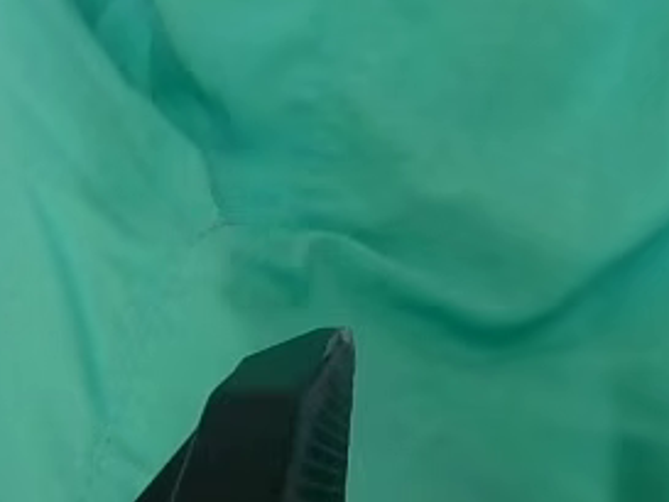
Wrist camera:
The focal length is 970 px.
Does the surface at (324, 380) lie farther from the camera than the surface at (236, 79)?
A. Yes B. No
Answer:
B.
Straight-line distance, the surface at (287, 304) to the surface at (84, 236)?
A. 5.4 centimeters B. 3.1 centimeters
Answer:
B.
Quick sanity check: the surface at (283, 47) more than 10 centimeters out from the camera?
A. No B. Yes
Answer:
B.
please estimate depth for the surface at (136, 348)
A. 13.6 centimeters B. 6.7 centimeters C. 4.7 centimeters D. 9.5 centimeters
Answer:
A.
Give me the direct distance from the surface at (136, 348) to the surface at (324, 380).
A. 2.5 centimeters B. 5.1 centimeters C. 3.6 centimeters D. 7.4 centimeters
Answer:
B.
